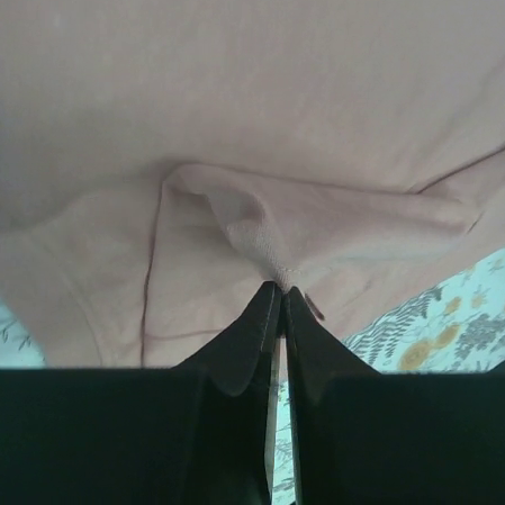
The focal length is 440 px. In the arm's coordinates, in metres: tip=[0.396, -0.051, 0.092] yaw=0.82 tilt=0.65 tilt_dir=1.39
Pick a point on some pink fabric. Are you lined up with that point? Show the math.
Pink fabric: pixel (165, 138)
Where the gripper would land if it went straight down: (210, 223)
Offset right in the image ~ -0.009 m
Offset up in the image ~ 0.034 m
Image right, in the arm's axes = (cos(yaw), sin(yaw)) = (cos(0.82), sin(0.82)) = (0.682, 0.731)
Image up, in the arm's axes = (-sin(yaw), cos(yaw)) = (-0.731, 0.682)
Move = offset right * image right + offset up * image up = -0.009 * (0.682, 0.731) + 0.034 * (-0.731, 0.682) = (-0.031, 0.017) m
Target = tip + move = (0.396, -0.051) + (-0.031, 0.017) = (0.365, -0.034) m
Length of the move = sqrt((-0.031)**2 + 0.017**2) = 0.035 m
Lined up (within 0.02 m)? 0.035 >= 0.02, so no
